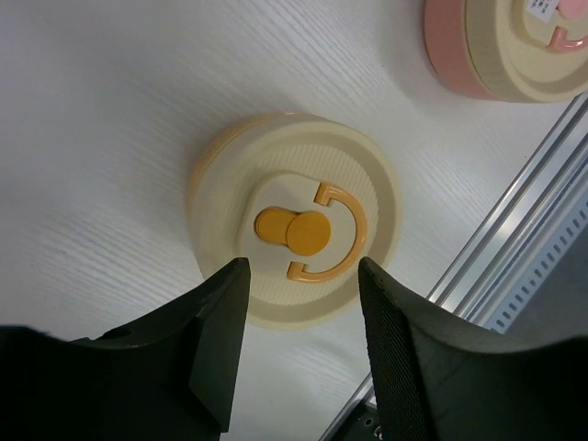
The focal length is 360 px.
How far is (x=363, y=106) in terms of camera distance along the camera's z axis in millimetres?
248

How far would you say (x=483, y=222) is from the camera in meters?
0.33

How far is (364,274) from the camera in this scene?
135 millimetres

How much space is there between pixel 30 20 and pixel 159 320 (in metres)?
0.17

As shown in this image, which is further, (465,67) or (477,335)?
(465,67)

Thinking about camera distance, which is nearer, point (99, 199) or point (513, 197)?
point (99, 199)

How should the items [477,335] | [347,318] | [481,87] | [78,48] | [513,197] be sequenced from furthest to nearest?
[513,197] > [347,318] > [481,87] > [78,48] > [477,335]

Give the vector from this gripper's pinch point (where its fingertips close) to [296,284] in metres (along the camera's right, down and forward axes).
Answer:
(-0.002, 0.015, 0.046)

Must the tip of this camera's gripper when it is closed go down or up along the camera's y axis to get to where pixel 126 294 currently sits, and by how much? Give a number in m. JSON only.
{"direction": "down", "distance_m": 0.028}

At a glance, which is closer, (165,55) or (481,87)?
(165,55)

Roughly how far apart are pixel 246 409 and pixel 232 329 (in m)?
0.22

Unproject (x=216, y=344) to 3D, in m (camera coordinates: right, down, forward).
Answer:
(-0.022, 0.034, 0.097)

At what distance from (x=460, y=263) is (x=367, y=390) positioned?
15.0 cm

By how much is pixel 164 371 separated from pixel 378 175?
156 millimetres

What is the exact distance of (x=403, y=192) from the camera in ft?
0.93

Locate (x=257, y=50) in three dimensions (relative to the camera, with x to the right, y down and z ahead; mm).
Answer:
(-24, -101, 211)

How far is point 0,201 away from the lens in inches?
7.40

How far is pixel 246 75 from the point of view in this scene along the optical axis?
21.3 cm

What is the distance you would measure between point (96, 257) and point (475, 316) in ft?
1.13

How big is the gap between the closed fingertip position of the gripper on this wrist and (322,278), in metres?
0.05

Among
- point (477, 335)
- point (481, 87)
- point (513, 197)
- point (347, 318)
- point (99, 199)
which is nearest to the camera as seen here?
point (477, 335)

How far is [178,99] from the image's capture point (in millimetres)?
204

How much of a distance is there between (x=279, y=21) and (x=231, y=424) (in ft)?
0.99

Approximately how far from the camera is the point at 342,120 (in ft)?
0.81

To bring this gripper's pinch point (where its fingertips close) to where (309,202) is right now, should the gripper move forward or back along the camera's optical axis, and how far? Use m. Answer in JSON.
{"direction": "forward", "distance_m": 0.033}

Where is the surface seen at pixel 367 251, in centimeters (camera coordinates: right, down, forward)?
(4.0, 1.8, 20.9)

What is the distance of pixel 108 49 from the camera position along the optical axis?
0.18 m
